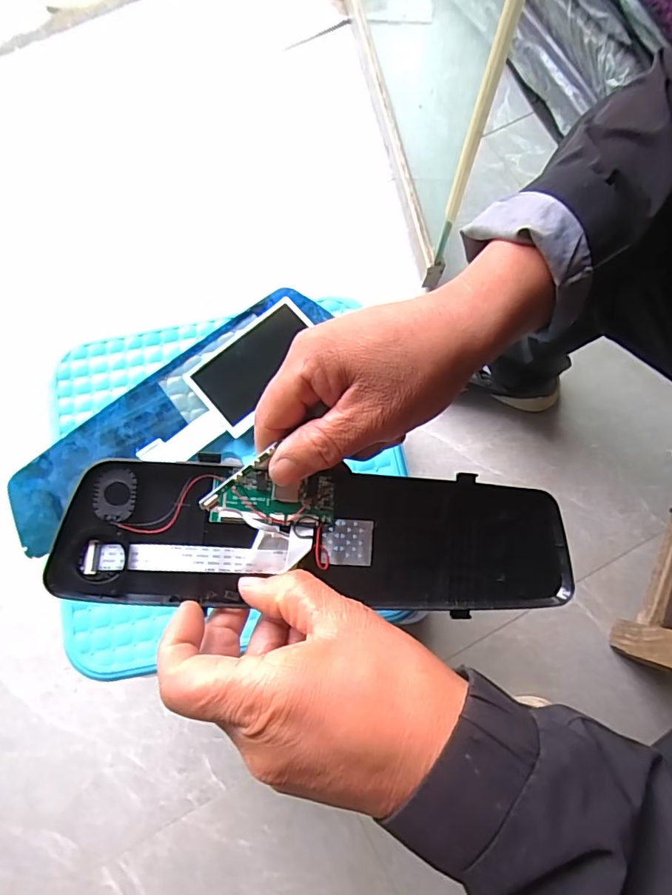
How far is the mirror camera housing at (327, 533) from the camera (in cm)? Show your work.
Edges: (56, 533), (567, 549)
Physical span: about 28.8 cm
Apparent span = sqrt((567 - 56)^2 + (549 - 533)^2) = 511 px
Focal length: about 490 px
Distance from the camera = focal length * physical span / apparent span = 490 * 28.8 / 511 = 27.6 cm
